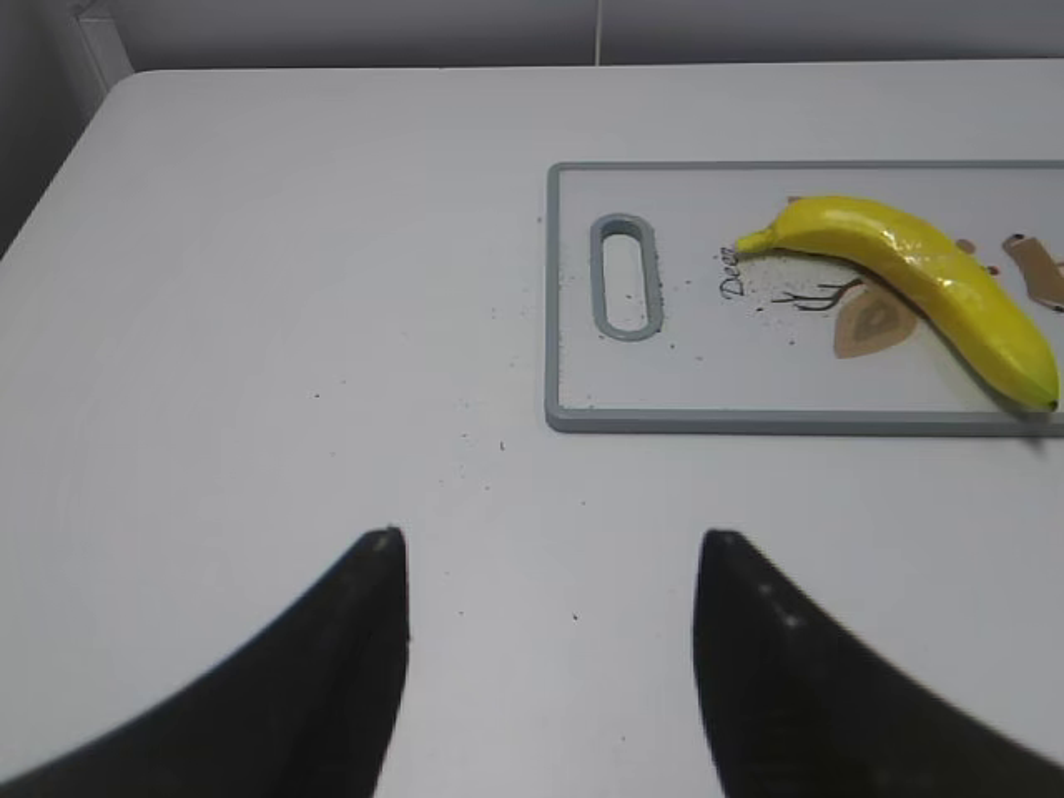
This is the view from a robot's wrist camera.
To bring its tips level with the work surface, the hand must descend 9 inches.
